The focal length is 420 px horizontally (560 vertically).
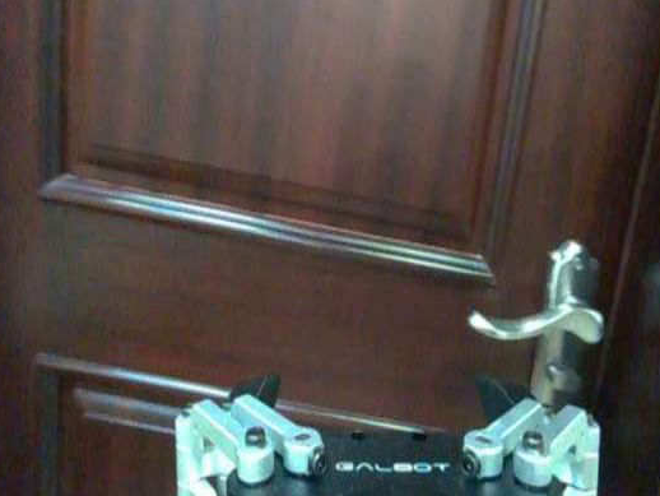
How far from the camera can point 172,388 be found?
0.427 m

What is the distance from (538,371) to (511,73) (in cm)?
21.1

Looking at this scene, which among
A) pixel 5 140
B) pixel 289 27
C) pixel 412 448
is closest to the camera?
pixel 412 448

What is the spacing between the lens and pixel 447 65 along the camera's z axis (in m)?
0.362

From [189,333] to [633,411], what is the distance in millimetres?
409

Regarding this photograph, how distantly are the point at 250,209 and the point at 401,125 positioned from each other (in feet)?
0.500

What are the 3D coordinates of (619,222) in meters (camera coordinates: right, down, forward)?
(0.269, -0.018, 0.366)

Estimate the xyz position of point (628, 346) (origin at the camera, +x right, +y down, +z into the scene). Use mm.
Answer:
(265, 65, 349)

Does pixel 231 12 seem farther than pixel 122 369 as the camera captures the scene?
No

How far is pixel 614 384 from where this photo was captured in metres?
0.361

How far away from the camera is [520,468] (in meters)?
0.116

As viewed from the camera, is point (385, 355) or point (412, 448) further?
point (385, 355)

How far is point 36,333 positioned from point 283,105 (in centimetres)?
30.0

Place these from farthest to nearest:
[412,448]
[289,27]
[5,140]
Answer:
[5,140] > [289,27] > [412,448]

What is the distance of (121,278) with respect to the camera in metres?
0.415

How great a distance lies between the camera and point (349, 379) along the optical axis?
41.1 cm

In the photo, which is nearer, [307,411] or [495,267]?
[495,267]

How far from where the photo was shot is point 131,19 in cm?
37.8

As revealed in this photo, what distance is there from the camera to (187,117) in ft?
1.273

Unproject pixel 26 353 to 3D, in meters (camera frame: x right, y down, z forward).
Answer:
(-0.302, 0.079, 0.433)

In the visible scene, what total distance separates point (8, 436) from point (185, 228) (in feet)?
0.839

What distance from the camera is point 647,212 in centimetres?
34.2

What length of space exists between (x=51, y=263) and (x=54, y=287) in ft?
0.059
